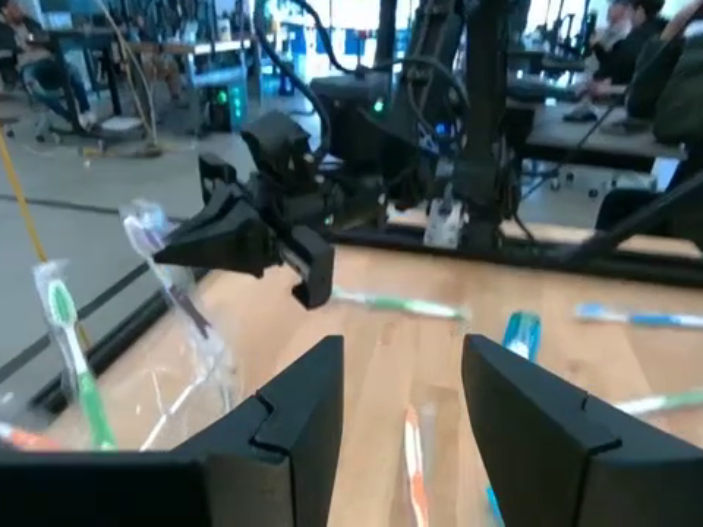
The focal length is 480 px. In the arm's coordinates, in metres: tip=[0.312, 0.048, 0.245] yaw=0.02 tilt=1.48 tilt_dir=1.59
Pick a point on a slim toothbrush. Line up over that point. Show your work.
Slim toothbrush: pixel (62, 305)
Where the gripper would land: below the image
Error right in the image ≈ -0.208 m
Error up in the image ≈ 0.188 m
Image right, in the arm's axes = (cos(yaw), sin(yaw)) = (cos(0.02), sin(0.02)) = (1.000, 0.020)
Image up, in the arm's axes = (-sin(yaw), cos(yaw)) = (-0.020, 1.000)
Move = error right × image right + error up × image up = -0.208 × (1.000, 0.020) + 0.188 × (-0.020, 1.000) = (-0.212, 0.184) m
Target = tip + move = (0.312, 0.048) + (-0.212, 0.184) = (0.100, 0.232) m
Distance to move = √((-0.212)² + 0.184²) = 0.281 m
Lined up before moving (within 0.02 m)? 0.281 ≥ 0.02, so no
